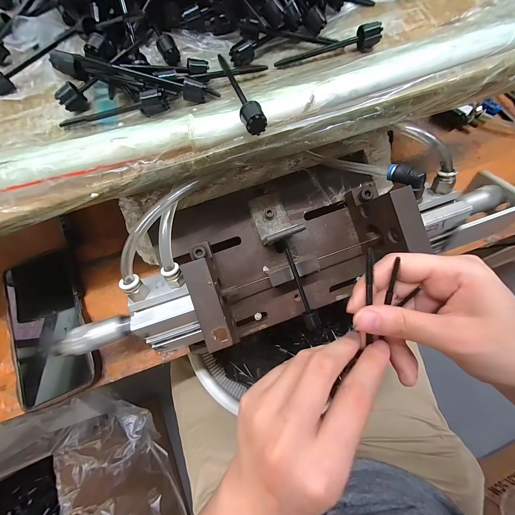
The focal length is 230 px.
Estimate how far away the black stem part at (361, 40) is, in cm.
19.1
